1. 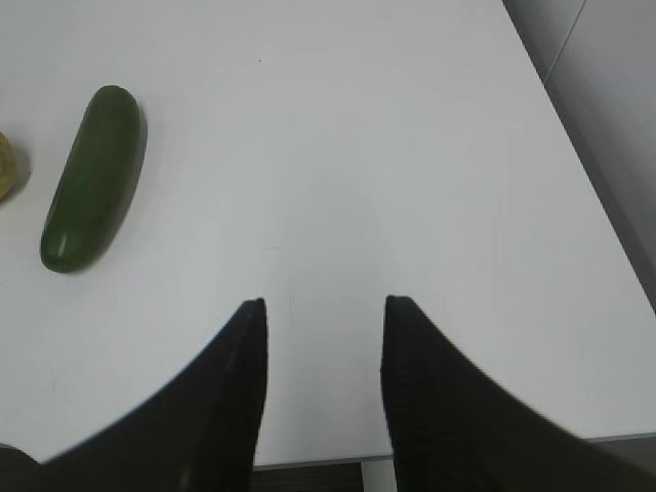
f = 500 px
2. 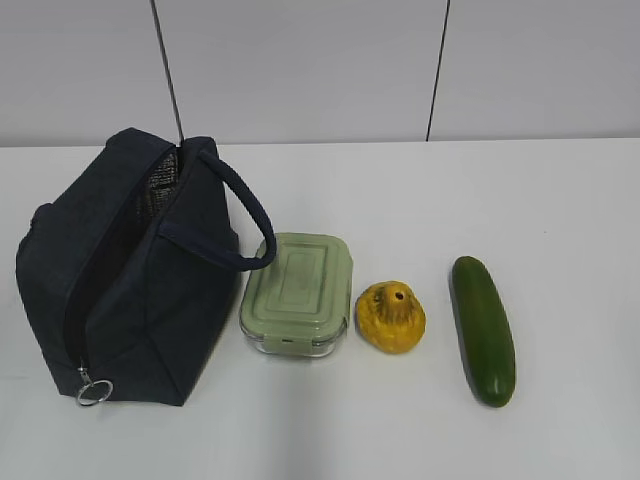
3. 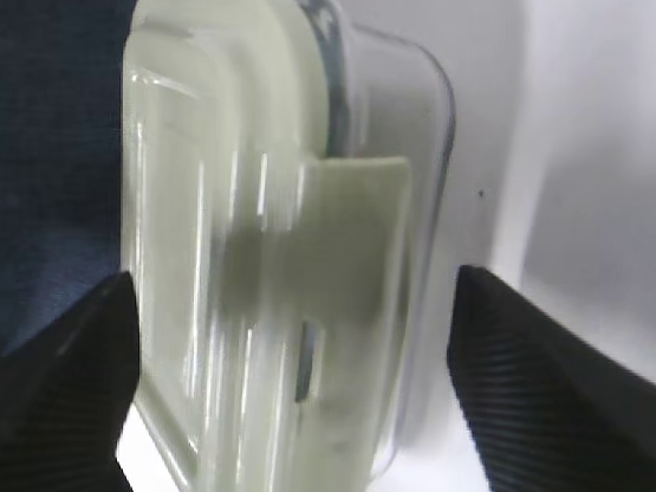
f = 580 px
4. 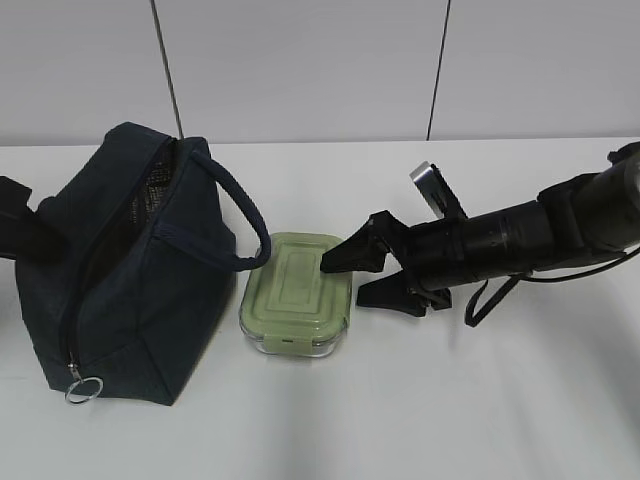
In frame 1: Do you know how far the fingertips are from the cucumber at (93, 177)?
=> 12.5 inches
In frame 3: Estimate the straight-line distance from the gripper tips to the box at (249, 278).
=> 0.4 inches
